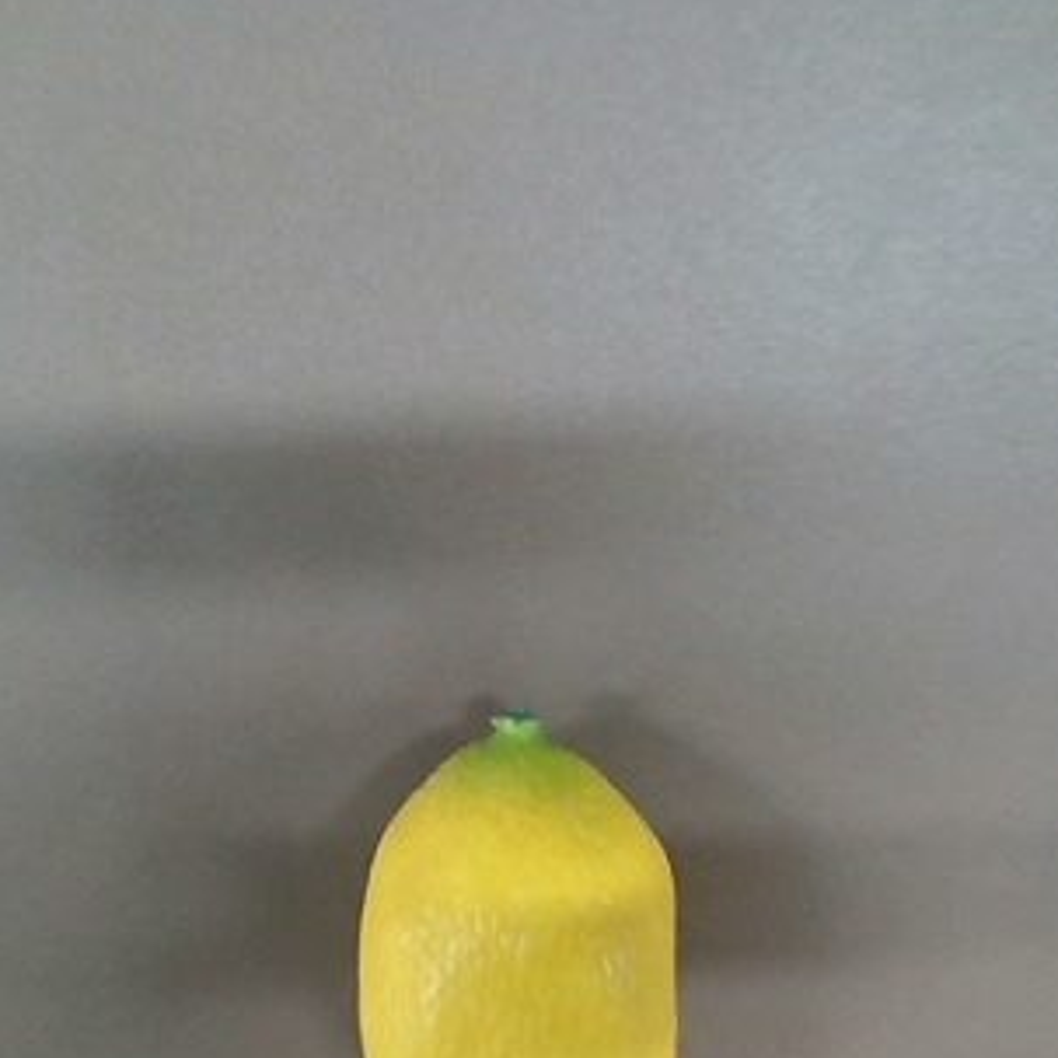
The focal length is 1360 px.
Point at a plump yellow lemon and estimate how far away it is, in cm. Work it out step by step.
Location: (518, 986)
Endpoints: (361, 956), (672, 956)
Span in pixels = 672 - 361 = 311 px
Physical span: about 5.4 cm
Distance = focal length * physical span / span in pixels = 1360 * 5.4 / 311 = 23.6 cm
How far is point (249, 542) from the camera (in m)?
0.267
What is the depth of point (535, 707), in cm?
27.3
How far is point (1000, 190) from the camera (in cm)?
25.1
